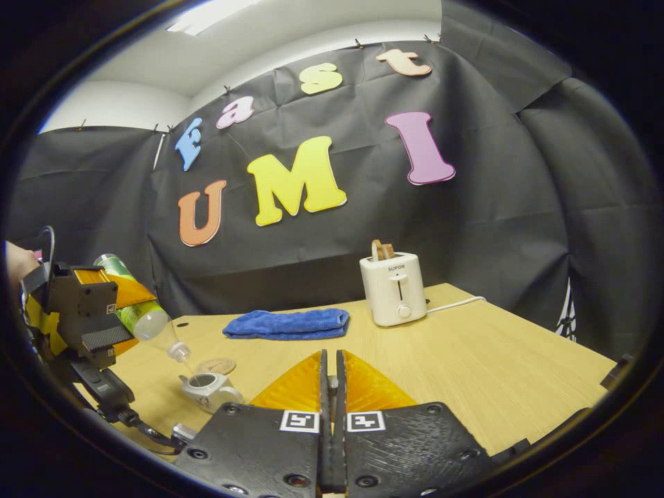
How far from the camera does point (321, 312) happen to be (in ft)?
1.923

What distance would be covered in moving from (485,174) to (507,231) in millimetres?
216

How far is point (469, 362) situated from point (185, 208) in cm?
124.5

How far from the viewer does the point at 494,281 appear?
570 millimetres

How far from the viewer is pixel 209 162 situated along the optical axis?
91.9cm

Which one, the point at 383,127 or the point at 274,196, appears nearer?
the point at 383,127

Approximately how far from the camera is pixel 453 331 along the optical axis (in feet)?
1.130

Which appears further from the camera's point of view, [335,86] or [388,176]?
[335,86]

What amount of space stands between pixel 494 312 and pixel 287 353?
0.450m

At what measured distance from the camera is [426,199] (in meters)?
0.628

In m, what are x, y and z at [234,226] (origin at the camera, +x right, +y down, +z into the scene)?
(-0.403, -0.107, 0.846)

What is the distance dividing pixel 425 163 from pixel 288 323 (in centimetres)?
65.0

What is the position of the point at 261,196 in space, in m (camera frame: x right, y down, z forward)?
(-0.277, -0.238, 0.822)

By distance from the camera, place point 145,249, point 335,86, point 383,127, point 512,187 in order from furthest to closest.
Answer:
point 145,249, point 335,86, point 383,127, point 512,187

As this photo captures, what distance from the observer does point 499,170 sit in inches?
20.48

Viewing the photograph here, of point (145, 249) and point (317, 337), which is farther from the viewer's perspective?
point (145, 249)

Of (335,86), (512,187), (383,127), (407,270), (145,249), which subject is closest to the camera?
(407,270)

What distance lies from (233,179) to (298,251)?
1.620 feet

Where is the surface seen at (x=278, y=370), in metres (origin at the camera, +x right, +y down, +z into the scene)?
(-0.097, 0.244, 0.331)

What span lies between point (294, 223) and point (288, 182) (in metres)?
0.181

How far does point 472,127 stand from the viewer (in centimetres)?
53.1

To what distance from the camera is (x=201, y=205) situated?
0.909 m

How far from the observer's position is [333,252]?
0.729 meters
